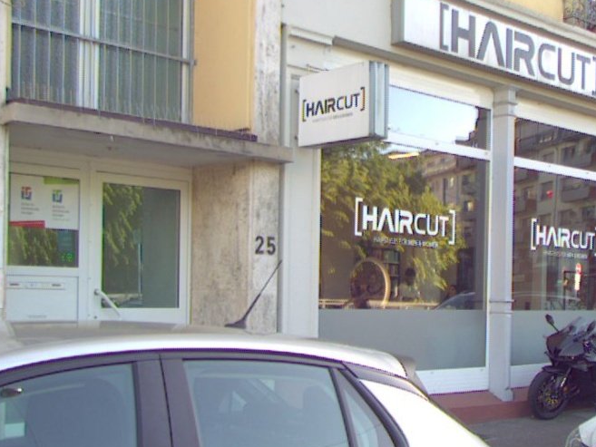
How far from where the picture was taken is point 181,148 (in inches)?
295

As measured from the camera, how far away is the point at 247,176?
7.85m

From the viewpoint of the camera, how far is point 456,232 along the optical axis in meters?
9.83

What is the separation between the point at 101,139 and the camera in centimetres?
718

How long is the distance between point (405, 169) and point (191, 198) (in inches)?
331

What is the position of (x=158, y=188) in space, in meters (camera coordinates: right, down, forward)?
(-1.37, -0.32, 8.88)

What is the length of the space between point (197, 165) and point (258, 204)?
36.0 inches

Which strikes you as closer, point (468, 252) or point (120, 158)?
point (120, 158)

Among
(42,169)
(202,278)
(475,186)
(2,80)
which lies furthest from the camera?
(475,186)

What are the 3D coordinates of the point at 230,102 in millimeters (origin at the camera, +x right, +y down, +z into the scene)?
(-597, -1014, 8021)

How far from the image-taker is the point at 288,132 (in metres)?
8.07

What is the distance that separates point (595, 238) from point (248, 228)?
577 cm

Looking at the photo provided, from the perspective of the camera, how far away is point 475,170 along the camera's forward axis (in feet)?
33.9

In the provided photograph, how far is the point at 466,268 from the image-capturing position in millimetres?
9933

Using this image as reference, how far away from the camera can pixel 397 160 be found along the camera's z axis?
16.4m

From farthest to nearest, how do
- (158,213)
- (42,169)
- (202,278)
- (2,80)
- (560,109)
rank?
(560,109) > (158,213) > (202,278) > (42,169) > (2,80)

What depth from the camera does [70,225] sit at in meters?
7.52

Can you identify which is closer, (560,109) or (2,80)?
(2,80)

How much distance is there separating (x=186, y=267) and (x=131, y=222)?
129cm

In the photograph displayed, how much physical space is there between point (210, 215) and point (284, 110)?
112 cm

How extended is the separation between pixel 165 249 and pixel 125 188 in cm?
102

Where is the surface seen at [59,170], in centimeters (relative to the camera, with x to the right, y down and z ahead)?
(-199, -42, 754)

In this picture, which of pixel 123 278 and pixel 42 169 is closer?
pixel 42 169
